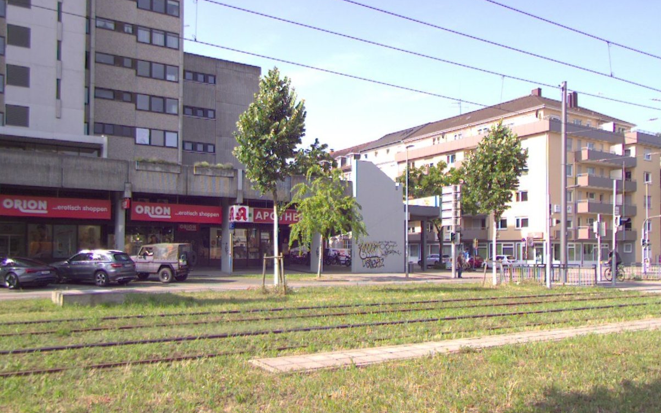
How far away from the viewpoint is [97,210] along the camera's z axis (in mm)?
32061

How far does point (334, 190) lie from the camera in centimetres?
3361

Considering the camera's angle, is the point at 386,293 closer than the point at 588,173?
Yes

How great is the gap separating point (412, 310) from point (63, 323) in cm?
693

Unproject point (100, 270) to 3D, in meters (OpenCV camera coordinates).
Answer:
(-10.96, 2.92, 25.21)

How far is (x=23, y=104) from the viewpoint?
3826 centimetres

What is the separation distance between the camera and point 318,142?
5063 centimetres

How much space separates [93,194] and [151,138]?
9.71 metres

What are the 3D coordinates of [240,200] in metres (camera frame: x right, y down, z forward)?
(-7.30, -0.50, 43.43)

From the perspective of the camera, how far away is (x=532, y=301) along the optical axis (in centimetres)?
1406

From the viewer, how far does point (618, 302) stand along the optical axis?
14.6 m

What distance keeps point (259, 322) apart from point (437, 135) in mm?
66702

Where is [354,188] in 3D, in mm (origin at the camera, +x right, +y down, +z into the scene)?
(1781, -1306, 41450)

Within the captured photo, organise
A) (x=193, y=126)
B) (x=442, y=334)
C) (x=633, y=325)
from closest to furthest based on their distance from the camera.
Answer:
(x=442, y=334) < (x=633, y=325) < (x=193, y=126)

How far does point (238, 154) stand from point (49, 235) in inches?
964

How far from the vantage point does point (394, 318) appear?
10324mm

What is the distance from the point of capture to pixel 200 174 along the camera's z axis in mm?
34271

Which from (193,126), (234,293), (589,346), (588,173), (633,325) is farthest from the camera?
(588,173)

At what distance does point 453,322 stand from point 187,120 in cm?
4947

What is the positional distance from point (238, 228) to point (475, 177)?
3361cm

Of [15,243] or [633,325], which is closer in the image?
[633,325]

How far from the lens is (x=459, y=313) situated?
37.0 feet

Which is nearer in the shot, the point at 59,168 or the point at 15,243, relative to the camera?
the point at 59,168
